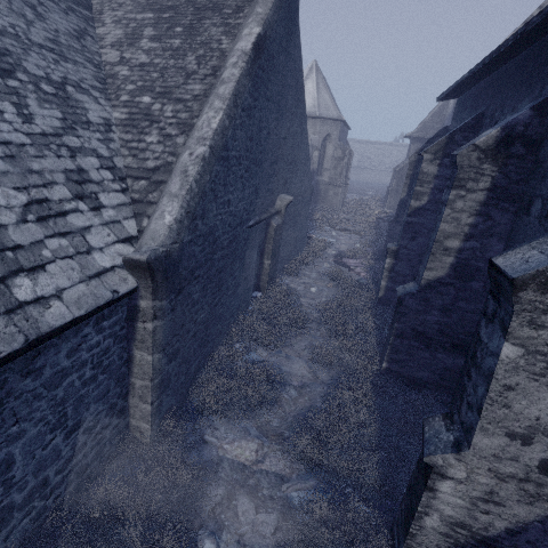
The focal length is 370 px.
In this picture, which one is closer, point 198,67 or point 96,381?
point 96,381

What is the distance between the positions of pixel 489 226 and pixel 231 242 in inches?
191

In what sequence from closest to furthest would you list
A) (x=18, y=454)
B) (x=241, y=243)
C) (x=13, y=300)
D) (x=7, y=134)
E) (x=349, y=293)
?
(x=13, y=300) < (x=18, y=454) < (x=7, y=134) < (x=241, y=243) < (x=349, y=293)

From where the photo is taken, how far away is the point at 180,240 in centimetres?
512

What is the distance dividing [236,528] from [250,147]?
22.5ft

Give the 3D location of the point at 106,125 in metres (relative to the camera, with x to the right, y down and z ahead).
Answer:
(-3.07, -2.73, 6.36)

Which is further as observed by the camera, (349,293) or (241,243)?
(349,293)

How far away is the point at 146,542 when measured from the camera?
13.6 ft

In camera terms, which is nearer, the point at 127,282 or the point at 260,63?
the point at 127,282

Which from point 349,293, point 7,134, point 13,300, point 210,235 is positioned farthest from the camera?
point 349,293

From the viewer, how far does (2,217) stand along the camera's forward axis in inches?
142

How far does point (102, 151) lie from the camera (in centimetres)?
577

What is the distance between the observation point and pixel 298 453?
5.83 metres

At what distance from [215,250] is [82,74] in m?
4.30

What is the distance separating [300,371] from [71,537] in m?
5.25

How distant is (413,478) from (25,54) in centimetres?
825

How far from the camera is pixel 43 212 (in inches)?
161

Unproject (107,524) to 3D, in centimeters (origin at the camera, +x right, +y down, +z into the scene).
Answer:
(-199, 298, 425)

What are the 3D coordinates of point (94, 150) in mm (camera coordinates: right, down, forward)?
(-2916, -2006, 5606)

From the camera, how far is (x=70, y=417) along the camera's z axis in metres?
4.19

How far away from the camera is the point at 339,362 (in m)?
8.56

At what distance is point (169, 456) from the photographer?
17.5ft

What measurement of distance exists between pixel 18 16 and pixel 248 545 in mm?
9138
